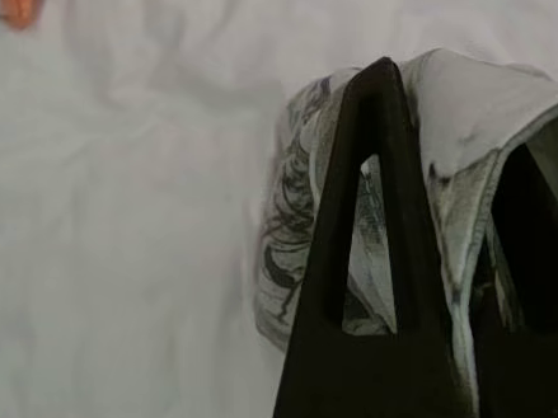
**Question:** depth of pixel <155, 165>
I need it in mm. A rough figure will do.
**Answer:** 564 millimetres

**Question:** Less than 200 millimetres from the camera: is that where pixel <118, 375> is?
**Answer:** no

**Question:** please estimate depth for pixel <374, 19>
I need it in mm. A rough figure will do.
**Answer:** 594 millimetres

